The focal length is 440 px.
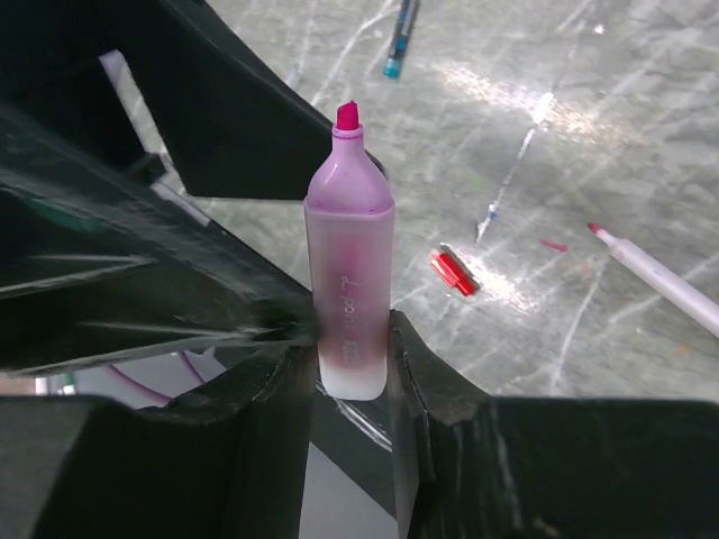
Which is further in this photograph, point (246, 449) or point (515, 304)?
point (515, 304)

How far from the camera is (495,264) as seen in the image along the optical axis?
0.301 m

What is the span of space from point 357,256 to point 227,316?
3.8 cm

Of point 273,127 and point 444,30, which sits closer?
point 273,127

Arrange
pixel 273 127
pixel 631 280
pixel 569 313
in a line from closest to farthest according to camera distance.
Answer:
pixel 273 127, pixel 631 280, pixel 569 313

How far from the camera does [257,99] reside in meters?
0.130

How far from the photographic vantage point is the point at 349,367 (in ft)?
0.469

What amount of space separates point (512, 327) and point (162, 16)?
0.259 meters

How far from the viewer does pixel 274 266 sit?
0.420m

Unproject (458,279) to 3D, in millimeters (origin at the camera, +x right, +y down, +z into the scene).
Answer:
(63, 8, 305)

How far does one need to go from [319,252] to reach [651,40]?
24.7 centimetres

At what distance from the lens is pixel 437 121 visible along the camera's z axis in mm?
319

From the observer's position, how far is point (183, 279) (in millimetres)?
91

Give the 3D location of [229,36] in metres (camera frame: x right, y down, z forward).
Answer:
(-0.041, -0.069, 0.131)

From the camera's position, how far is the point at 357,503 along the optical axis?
374 millimetres

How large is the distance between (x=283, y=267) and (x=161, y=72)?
28.5 centimetres

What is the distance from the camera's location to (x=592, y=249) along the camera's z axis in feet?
0.880

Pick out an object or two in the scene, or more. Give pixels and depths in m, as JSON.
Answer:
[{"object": "highlighter pen", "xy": [351, 270], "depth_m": 0.120}]
